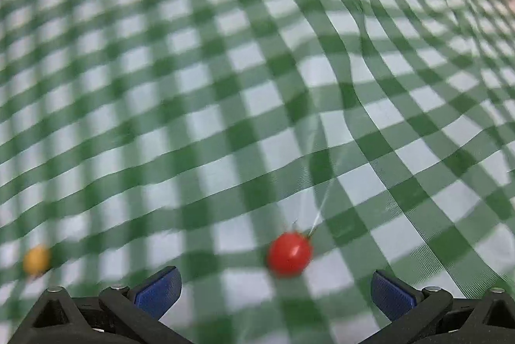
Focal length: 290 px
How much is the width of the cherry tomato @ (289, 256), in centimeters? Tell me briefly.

Roughly 3.2 centimeters.

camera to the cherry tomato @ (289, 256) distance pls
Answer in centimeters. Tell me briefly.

Roughly 20.0 centimeters from the viewpoint.

